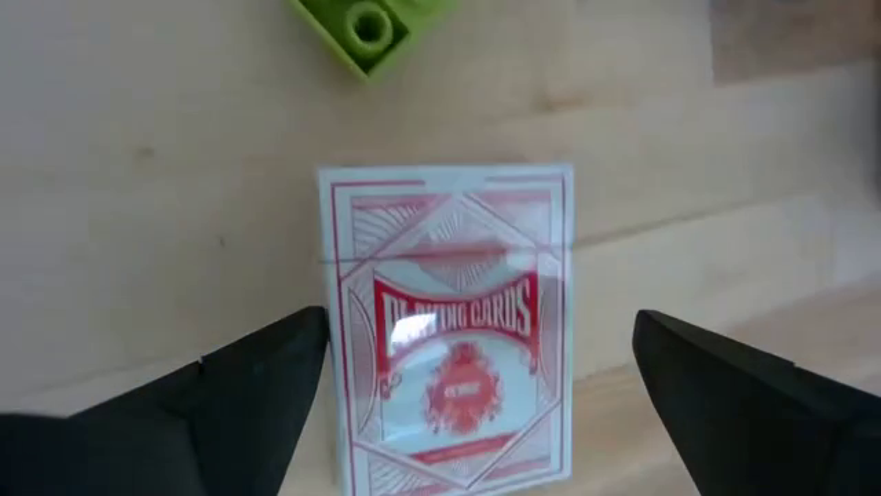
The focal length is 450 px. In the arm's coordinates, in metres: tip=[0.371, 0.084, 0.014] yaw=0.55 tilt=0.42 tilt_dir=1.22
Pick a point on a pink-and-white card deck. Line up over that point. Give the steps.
Pink-and-white card deck: at (448, 236)
Where the gripper would land: (483, 327)
Error right in the image ≈ -0.011 m
Error up in the image ≈ 0.022 m
Image right, in the arm's axes = (cos(yaw), sin(yaw)) = (cos(0.55), sin(0.55)) = (0.853, 0.523)
Image up, in the arm's axes = (-sin(yaw), cos(yaw)) = (-0.523, 0.853)
Move = error right × image right + error up × image up = -0.011 × (0.853, 0.523) + 0.022 × (-0.523, 0.853) = (-0.021, 0.013) m
Goal = tip + move = (0.371, 0.084) + (-0.021, 0.013) = (0.350, 0.097) m
Distance to move = √((-0.021)² + 0.013²) = 0.025 m
Lined up before moving (within 0.02 m)? 0.025 ≥ 0.02, so no
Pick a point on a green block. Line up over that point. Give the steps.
Green block: at (368, 28)
Where the gripper would land: (483, 327)
Error right in the image ≈ -0.026 m
Error up in the image ≈ 0.068 m
Image right, in the arm's axes = (cos(yaw), sin(yaw)) = (cos(0.55), sin(0.55)) = (0.853, 0.523)
Image up, in the arm's axes = (-sin(yaw), cos(yaw)) = (-0.523, 0.853)
Move = error right × image right + error up × image up = -0.026 × (0.853, 0.523) + 0.068 × (-0.523, 0.853) = (-0.058, 0.044) m
Goal = tip + move = (0.371, 0.084) + (-0.058, 0.044) = (0.313, 0.128) m
Distance to move = √((-0.058)² + 0.044²) = 0.073 m
Lined up before moving (within 0.02 m)? 0.073 ≥ 0.02, so no
